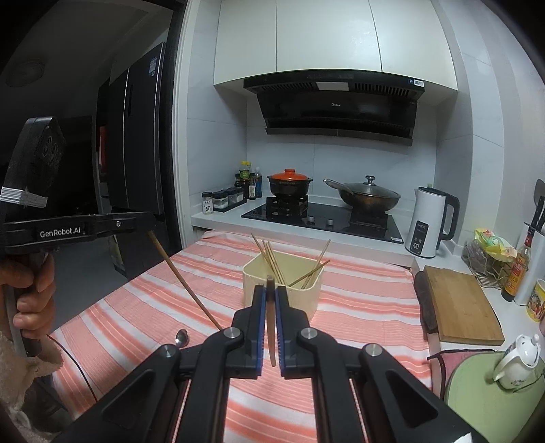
Q1. Is the gap between the camera and pixel (210,194) smaller than 60 centimeters? (yes/no)
A1. no

Q2. Give me the range from the camera to pixel (103,339).
A2. 33.9 centimeters

Q3. How far back from pixel (430,210) is pixel (225,129) along the optical axis?
A3. 57.3 centimeters

Q4. Estimate the real-world distance between pixel (373,288) and pixel (225,129).
A4. 114.1 centimeters

